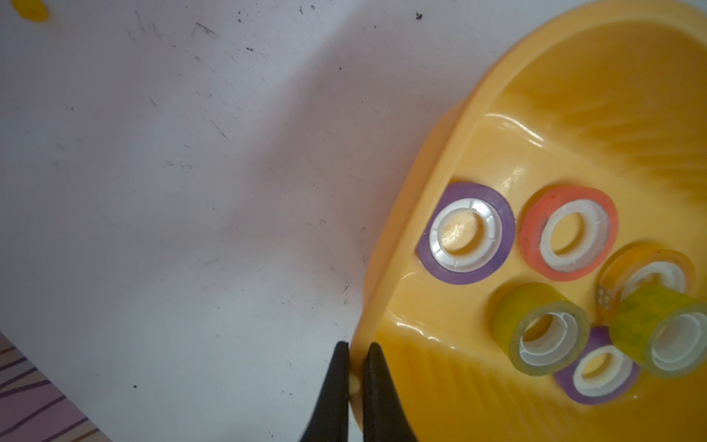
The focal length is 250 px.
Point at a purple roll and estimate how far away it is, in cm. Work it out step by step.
Pixel: (465, 197)
Edges: (446, 282), (492, 189)
Size in the image = √((492 - 446)² + (282 - 189)²) = 104 px
Actual size ≈ 5.5 cm
Distance from the camera = focal length × actual size / size in the image = 250 × 5.5 / 104 = 13.2 cm
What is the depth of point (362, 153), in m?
0.163
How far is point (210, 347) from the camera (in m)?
0.203
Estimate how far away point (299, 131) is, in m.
0.164
